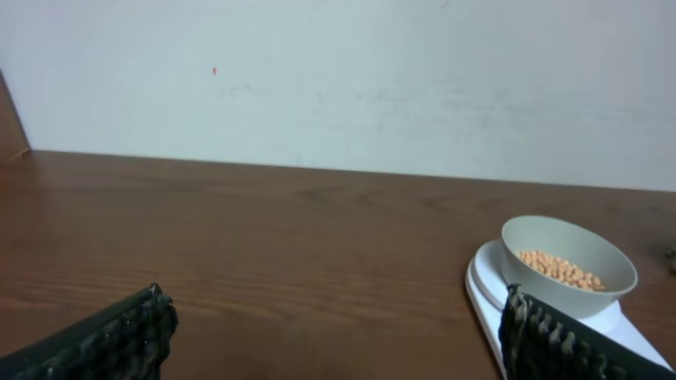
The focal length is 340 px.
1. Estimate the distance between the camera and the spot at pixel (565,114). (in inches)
23.7 in, roughly.
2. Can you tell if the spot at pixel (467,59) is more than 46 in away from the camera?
No.
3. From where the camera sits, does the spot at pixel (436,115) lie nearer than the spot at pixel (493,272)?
No.
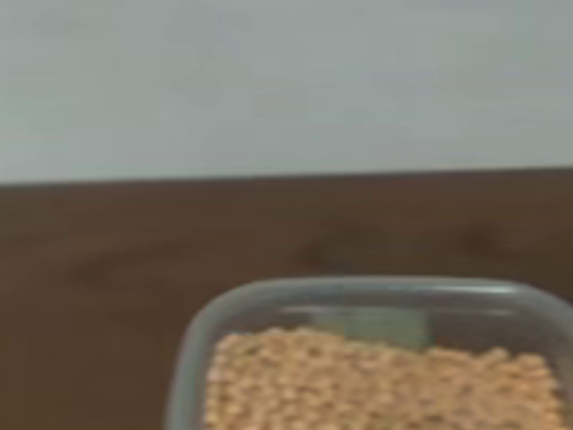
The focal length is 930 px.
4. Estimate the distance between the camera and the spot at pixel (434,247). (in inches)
21.3 in, roughly.
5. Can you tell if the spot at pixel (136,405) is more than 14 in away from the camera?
Yes.
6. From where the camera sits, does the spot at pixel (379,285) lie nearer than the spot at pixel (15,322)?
Yes.
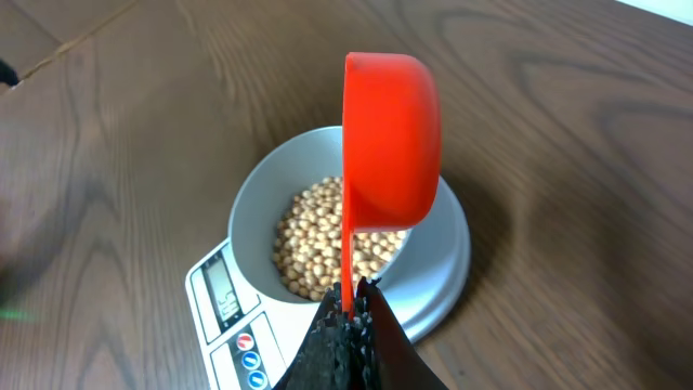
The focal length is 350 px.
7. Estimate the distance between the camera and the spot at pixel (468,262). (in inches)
9.1 in, roughly.
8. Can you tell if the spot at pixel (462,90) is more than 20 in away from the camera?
No.
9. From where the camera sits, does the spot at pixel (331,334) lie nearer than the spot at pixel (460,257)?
Yes.
